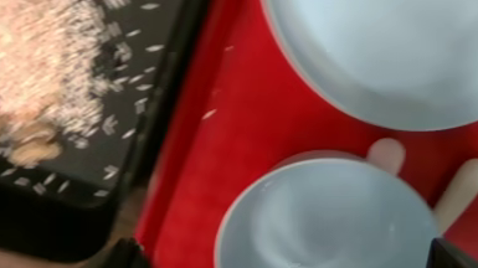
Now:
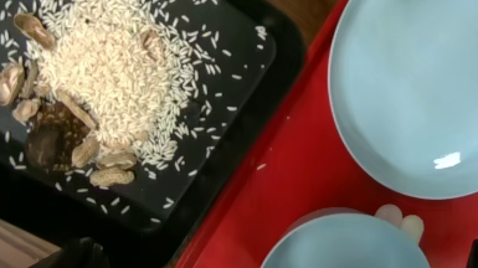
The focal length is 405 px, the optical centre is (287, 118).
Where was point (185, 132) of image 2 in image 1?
[104, 87]
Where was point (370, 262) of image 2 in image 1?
[365, 208]
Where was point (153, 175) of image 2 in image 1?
[81, 144]
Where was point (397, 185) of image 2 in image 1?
[385, 118]
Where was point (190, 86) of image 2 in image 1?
[93, 29]
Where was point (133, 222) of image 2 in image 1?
[74, 199]
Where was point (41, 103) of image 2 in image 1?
out of view
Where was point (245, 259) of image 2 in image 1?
[216, 223]
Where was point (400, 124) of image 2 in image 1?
[378, 34]
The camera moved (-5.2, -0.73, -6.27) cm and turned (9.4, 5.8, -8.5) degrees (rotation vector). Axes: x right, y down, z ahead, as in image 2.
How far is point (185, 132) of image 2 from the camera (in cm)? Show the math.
Match in image 1: (104, 87)
Lens distortion: small
With the camera's turn undone = (104, 87) rotated by (-9.4, -5.8, 8.5) degrees = (55, 122)
Parallax in x = 55 - 185 = -130 px
Pixels from centre = 55 - 287 = -232 px
Depth = (focal length * move right - pixels from centre * move ahead) / parallax = (405 * (-5.2) - (-232) * (-6.27)) / (-130) = (-2106 - 1454.64) / (-130) = -3560.64 / (-130) = 27.4 cm
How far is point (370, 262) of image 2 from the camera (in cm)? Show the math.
Match in image 1: (365, 208)
Lens distortion: small
With the camera's turn undone = (365, 208) rotated by (-9.4, -5.8, 8.5) degrees = (307, 287)
Parallax in x = 307 - 370 = -63 px
Pixels from centre = 307 - 287 = 20 px
Depth = (focal length * move right - pixels from centre * move ahead) / parallax = (405 * (-5.2) - 20 * (-6.27)) / (-63) = (-2106 - (-125.4)) / (-63) = -1980.6 / (-63) = 31.4 cm
